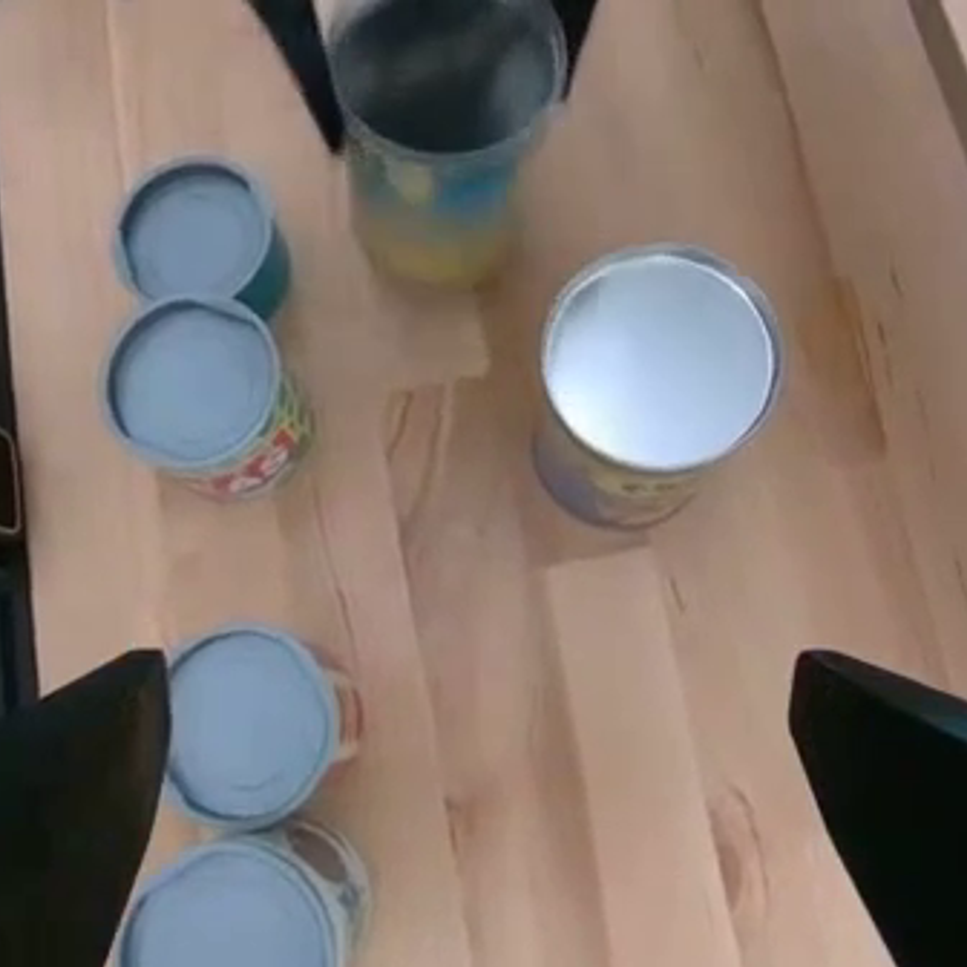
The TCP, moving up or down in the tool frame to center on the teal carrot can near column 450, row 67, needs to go 3.3 inches up.
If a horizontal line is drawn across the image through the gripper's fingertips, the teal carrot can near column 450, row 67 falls above it.
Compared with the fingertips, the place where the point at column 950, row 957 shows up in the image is lower.
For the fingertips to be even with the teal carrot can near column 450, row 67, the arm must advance 7.7 inches.
